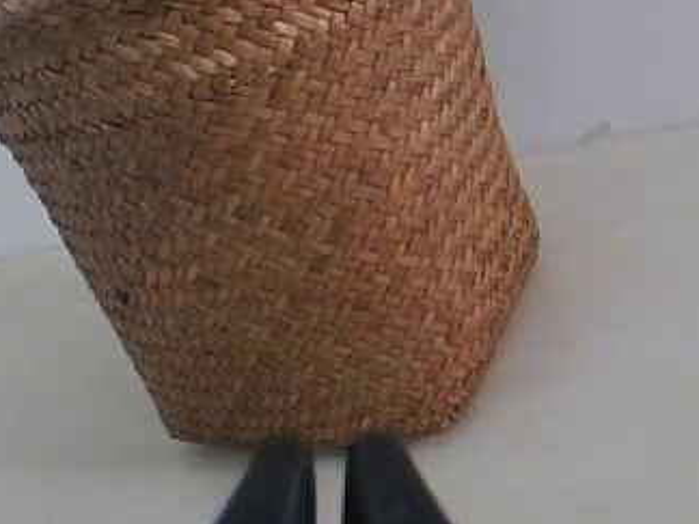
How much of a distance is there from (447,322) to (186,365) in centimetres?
11.7

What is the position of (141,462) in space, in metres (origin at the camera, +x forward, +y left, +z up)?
(0.534, 0.104, -0.100)

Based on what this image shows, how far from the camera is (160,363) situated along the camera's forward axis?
1.566ft

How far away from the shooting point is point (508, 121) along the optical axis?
649mm

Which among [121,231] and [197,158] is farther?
[121,231]

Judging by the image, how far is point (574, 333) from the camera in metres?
0.48

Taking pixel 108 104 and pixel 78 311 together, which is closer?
pixel 108 104

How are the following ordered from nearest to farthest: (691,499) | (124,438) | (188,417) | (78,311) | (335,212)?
(691,499)
(335,212)
(188,417)
(124,438)
(78,311)

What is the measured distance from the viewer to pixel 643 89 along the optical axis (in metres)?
0.61

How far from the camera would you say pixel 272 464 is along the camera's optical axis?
0.11 m

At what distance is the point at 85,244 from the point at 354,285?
0.12 meters

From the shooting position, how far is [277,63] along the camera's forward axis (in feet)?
1.24

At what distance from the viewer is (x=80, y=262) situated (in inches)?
18.63

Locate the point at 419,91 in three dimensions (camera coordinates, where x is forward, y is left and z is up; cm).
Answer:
(41.7, -2.8, 6.7)

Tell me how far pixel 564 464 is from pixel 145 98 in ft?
0.68

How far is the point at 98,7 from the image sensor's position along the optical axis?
361 millimetres

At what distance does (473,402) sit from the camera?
46.5 centimetres

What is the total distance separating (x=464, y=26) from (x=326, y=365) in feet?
0.51

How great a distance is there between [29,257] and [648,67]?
0.53 metres

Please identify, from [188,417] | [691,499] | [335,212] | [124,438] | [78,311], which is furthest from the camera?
[78,311]

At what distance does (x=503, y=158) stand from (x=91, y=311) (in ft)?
1.18

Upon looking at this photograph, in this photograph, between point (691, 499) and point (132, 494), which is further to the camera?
point (132, 494)

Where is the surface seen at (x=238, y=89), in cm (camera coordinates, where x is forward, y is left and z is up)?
(38.0, 4.0, 6.2)
